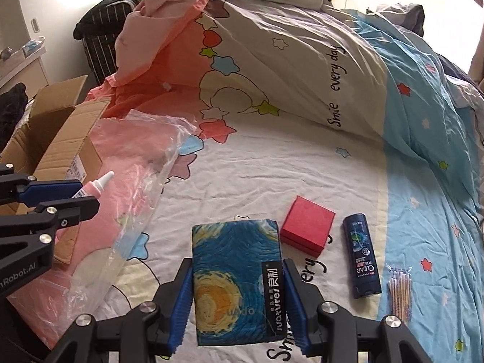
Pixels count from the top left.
Q1. How far is the bed located at [236, 172] from where the picture was taken?
A1. 0.403 metres

Q2. Give me the width of the blue swirl-print tissue pack located at [235, 283], please.
A2. 0.042 metres

Q3. In this image, which is closer: the dark blue bottle located at [360, 256] or the blue swirl-print tissue pack located at [235, 283]?
A3. The blue swirl-print tissue pack

